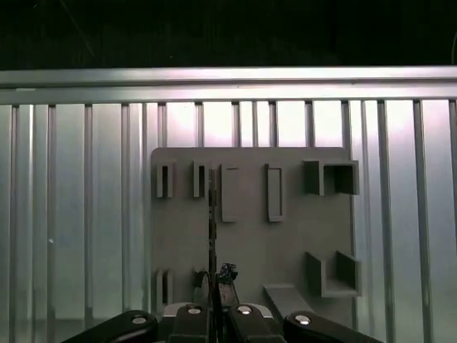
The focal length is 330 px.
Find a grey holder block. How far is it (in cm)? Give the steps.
Pixel: (336, 281)
Edge pixels: (307, 275), (359, 273)
Apparent size = √((359 - 307)² + (275 - 273)²) = 52 px
Actual size ≈ 4.9 cm
Depth = focal length · actual size / apparent size = 330 · 4.9 / 52 = 31.1 cm
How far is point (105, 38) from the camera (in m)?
1.171
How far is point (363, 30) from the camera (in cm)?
117.9
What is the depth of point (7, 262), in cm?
34.3
